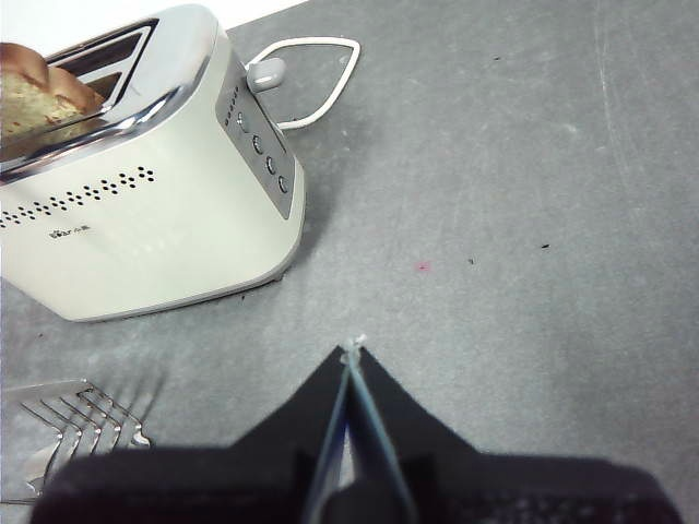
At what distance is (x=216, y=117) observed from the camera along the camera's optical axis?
1.038ft

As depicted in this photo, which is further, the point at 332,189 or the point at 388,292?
the point at 332,189

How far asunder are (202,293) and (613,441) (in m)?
0.307

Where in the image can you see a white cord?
[344,80]

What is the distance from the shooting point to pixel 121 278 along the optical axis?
38.3 centimetres

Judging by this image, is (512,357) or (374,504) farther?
(512,357)

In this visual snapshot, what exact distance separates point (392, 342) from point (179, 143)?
0.628 feet

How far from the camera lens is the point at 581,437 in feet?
0.902

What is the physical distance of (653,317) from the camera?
11.80 inches

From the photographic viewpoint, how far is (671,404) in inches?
10.63

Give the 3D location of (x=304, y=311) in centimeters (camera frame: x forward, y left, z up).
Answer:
(39.1, 4.3, -4.1)

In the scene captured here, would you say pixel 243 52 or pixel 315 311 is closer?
pixel 315 311

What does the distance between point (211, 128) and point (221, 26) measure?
92mm

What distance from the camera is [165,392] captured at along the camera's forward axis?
15.27 inches

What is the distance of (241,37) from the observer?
0.734 m

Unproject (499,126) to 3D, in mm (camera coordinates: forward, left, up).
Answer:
(442, -126, 121)

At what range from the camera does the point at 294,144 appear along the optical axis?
20.93 inches

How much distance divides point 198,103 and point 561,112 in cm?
30.1
